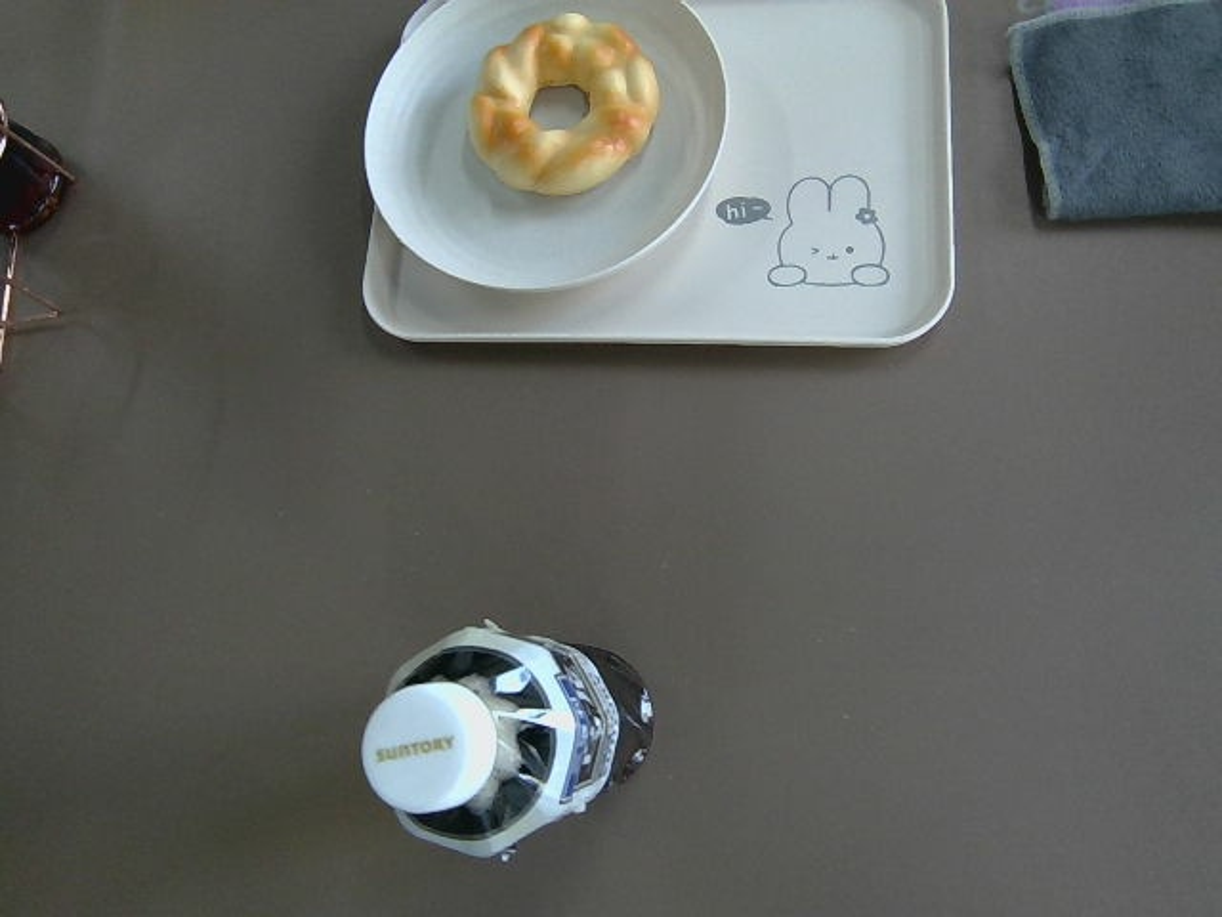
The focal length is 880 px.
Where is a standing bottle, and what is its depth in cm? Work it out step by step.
Pixel: (501, 742)
Endpoints: (443, 638), (561, 816)
Apparent span = sqrt((561 - 443)**2 + (816 - 638)**2) = 214 px
Physical span ~ 6.1 cm
Distance = focal length * physical span / apparent span = 880 * 6.1 / 214 = 25.1 cm
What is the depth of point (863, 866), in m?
0.38
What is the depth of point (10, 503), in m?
0.50
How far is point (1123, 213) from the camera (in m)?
0.43
